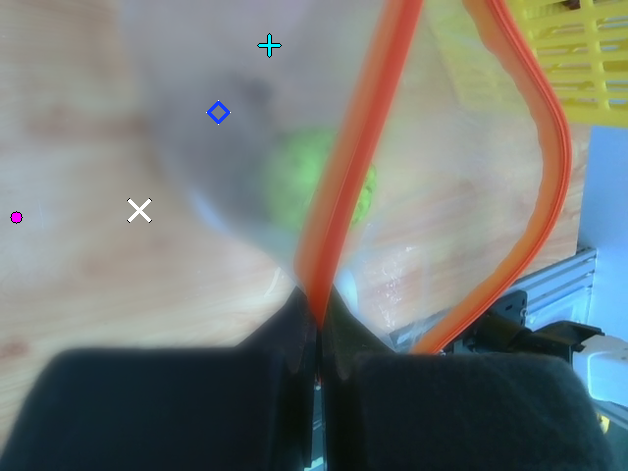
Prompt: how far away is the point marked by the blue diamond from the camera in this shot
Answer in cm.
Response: 30.7 centimetres

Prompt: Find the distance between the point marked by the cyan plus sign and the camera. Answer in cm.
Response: 31.7 centimetres

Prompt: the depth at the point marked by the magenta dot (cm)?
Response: 26.4 centimetres

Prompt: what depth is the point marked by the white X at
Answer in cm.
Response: 30.2 centimetres

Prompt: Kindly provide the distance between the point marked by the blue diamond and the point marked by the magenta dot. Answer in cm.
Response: 16.2 centimetres

